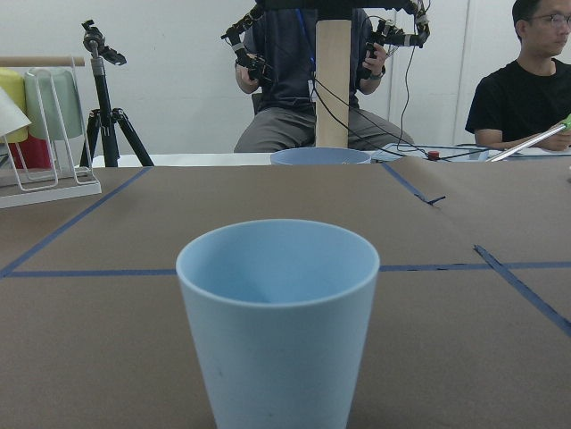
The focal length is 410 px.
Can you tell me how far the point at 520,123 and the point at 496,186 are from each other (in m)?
1.238

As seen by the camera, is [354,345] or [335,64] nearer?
[354,345]

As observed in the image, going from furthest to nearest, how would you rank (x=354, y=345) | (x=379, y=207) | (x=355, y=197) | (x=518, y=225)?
(x=355, y=197) > (x=379, y=207) > (x=518, y=225) > (x=354, y=345)

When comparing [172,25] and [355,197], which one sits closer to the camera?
[355,197]

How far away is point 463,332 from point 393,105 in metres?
2.449

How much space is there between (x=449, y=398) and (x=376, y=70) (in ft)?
4.832

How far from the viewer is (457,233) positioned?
408mm

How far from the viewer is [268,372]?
0.446 feet

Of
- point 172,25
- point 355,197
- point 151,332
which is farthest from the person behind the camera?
point 172,25

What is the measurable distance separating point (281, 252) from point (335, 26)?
1148 mm

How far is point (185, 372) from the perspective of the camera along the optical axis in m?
0.225

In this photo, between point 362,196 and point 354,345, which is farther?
point 362,196

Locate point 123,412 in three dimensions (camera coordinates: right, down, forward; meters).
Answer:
(-0.078, 0.094, 0.199)

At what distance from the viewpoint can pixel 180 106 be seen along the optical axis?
2447mm

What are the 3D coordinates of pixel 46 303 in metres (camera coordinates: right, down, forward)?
(-0.170, 0.061, 0.294)

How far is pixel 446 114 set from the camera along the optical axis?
2558mm

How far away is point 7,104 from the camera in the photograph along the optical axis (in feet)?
1.588

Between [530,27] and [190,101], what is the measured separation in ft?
5.680

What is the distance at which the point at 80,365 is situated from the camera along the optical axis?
23.1cm

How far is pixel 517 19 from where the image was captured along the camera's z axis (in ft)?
5.013

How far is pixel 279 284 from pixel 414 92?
256.3 centimetres

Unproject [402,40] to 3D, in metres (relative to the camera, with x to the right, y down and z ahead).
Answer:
(0.370, -0.557, 1.313)

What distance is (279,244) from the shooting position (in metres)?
0.193
